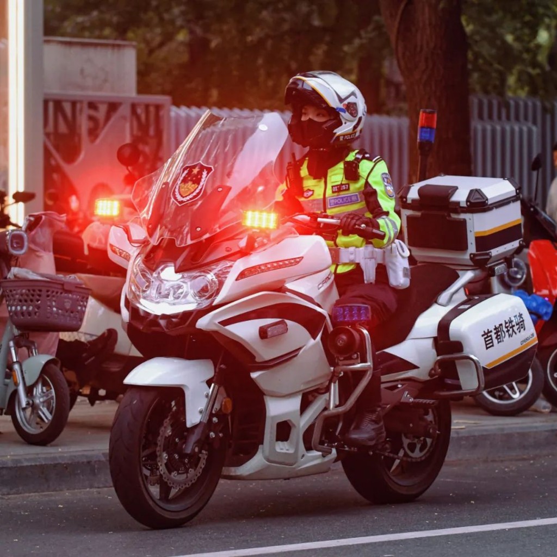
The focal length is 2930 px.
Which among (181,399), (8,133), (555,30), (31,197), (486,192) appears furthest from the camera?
(555,30)

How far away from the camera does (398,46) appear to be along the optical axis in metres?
23.2

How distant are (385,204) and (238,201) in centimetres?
108

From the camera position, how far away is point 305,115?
13.2m

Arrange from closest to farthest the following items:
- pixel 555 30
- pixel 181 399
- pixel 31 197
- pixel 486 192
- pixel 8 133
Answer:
pixel 181 399
pixel 486 192
pixel 31 197
pixel 8 133
pixel 555 30

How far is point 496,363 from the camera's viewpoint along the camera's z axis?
45.3 ft

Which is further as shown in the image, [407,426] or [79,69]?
[79,69]

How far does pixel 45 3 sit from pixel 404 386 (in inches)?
1084

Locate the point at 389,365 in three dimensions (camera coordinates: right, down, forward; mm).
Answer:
(504, 397, 13336)

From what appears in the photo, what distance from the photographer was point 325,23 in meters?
33.7

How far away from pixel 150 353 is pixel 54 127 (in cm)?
1452

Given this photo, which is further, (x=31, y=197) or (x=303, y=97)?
(x=31, y=197)

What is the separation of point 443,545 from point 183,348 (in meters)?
1.36

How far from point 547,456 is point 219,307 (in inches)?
259

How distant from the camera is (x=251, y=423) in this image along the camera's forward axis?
40.7ft

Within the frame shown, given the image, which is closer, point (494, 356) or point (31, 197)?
point (494, 356)

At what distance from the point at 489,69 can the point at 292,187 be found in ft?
64.8

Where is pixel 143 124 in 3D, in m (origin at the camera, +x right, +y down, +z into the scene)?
(-1.25, -1.43, 27.09)

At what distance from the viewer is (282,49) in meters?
36.8

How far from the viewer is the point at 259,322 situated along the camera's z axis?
468 inches

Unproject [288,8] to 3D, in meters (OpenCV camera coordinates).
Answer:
(0.12, -3.24, 35.22)

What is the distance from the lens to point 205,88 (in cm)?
4200

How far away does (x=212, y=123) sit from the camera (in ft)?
41.5
